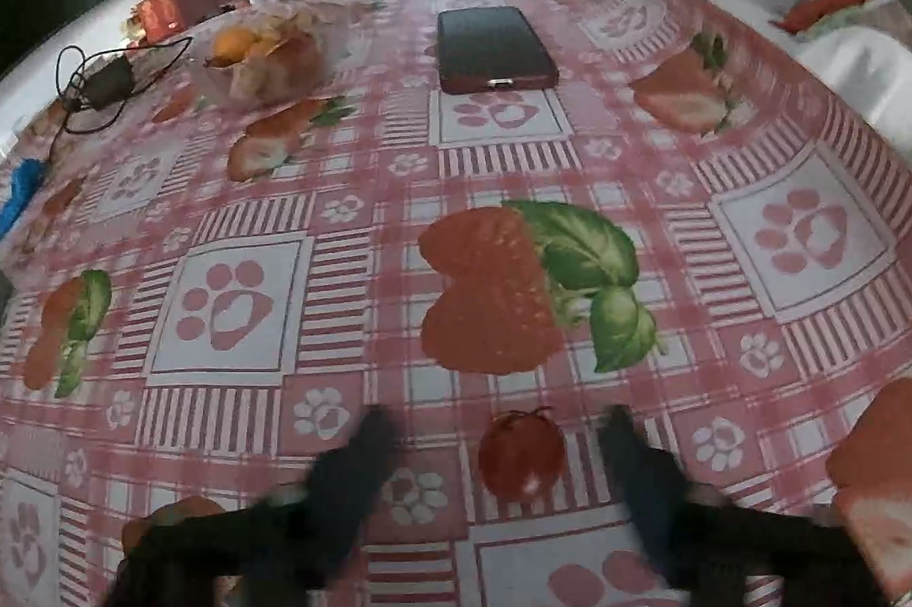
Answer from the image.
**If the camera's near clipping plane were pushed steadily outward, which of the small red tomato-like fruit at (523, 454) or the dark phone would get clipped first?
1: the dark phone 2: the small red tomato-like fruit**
2

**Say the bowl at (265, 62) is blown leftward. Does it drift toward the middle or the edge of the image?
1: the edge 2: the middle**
1

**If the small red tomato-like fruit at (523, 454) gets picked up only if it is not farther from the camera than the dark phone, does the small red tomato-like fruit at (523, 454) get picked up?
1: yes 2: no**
1

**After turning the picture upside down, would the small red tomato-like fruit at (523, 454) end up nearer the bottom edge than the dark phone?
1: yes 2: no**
2

